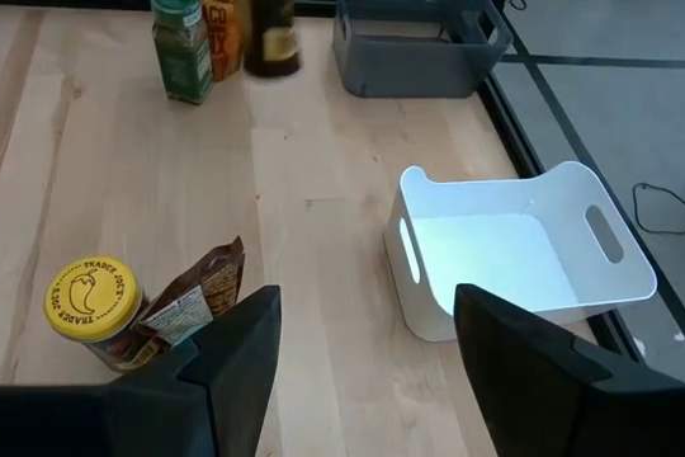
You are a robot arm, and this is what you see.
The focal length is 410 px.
- remaining end effector advance to the brown packet at pixel 199,296 (cm)?
- 12.2 cm
- Tell me the end-effector-frame translation to the green-lidded jar at pixel 179,27. Report lengths in cm.
- left 14.8 cm; up 9.8 cm; forward 32.5 cm
- teleop check: sideways distance from claw to the brown packet at pixel 199,296 (cm)?
- left 8.8 cm
